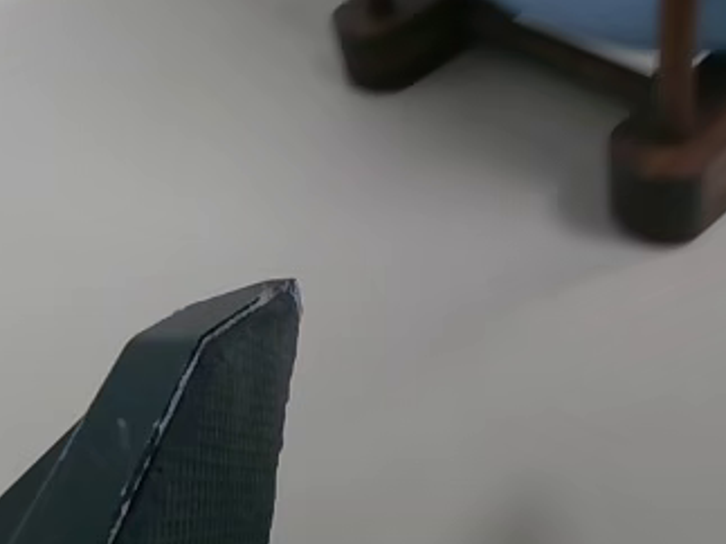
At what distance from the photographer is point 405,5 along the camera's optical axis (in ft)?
0.787

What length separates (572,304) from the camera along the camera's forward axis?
0.574 ft

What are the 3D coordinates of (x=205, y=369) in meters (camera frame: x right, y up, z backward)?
(-0.013, -0.008, -0.078)

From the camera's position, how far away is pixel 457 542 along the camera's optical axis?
0.139 meters

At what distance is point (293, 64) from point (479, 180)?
0.080 metres

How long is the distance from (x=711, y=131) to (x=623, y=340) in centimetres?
5.1

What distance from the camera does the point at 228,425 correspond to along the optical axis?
82 mm

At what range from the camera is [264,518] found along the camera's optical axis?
0.093 m

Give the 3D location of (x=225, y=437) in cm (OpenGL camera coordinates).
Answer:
(-1.2, -1.5, -8.1)

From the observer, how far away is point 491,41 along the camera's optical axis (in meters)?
0.241

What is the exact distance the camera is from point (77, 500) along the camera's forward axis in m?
0.065

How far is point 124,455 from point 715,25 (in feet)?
0.474

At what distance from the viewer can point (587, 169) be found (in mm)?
203

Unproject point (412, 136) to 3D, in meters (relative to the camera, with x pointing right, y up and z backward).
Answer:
(0.013, 0.034, -0.224)

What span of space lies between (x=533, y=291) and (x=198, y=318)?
0.344ft

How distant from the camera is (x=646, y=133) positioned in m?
0.181
